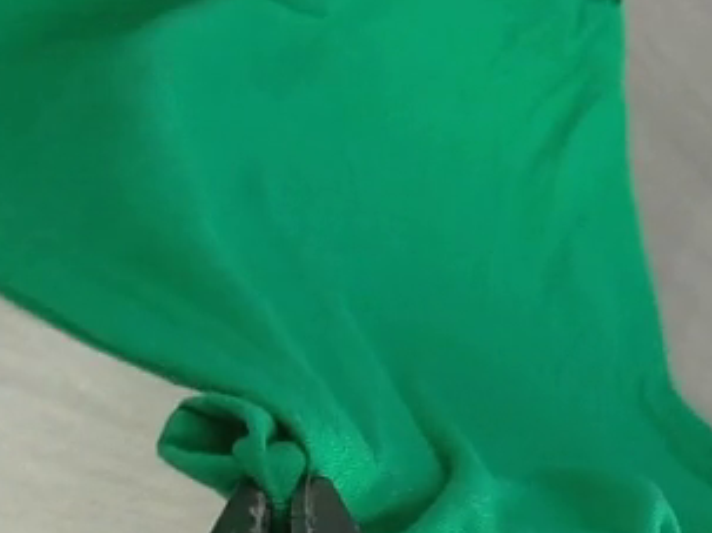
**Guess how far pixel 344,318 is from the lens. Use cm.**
40.1 cm.

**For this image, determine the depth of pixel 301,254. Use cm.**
38.9 cm.

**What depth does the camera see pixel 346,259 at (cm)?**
41.0 cm.

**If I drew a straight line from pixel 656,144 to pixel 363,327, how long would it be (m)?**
0.249 m.

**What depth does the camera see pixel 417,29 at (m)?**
0.418 m.

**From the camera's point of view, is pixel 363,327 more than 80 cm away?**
No.

